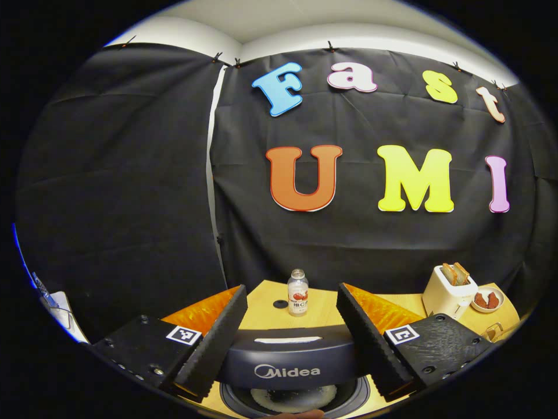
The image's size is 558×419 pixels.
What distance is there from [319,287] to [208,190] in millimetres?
731

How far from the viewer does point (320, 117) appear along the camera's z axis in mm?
693

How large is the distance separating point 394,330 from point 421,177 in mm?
756

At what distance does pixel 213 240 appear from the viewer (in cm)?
87.1

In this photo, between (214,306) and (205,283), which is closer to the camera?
(214,306)

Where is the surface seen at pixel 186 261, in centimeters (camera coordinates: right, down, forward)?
(-44.5, 27.4, 76.9)

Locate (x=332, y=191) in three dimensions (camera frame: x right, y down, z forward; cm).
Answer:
(21.2, -8.1, 70.9)

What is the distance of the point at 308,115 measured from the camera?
71.0 cm

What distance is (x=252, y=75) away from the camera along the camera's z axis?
76.1cm

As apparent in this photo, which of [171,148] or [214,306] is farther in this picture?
[171,148]

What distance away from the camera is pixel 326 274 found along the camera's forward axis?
74.2cm

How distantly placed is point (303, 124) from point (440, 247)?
85.2 centimetres

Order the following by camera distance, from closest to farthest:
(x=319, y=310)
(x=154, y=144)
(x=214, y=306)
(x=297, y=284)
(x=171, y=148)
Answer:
(x=214, y=306), (x=297, y=284), (x=319, y=310), (x=154, y=144), (x=171, y=148)

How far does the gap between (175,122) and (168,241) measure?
0.615 metres

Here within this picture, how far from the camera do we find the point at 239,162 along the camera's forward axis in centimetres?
81.9

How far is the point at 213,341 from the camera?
0.224 feet

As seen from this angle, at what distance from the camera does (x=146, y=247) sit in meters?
0.635

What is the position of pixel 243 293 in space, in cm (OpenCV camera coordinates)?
(-3.2, 8.2, 14.5)

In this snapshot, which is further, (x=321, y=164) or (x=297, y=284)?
(x=321, y=164)

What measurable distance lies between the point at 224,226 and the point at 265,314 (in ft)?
1.693

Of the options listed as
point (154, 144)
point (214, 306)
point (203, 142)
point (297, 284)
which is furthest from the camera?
point (203, 142)

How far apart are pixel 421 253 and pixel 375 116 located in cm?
68.9

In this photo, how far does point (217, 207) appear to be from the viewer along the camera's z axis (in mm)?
863
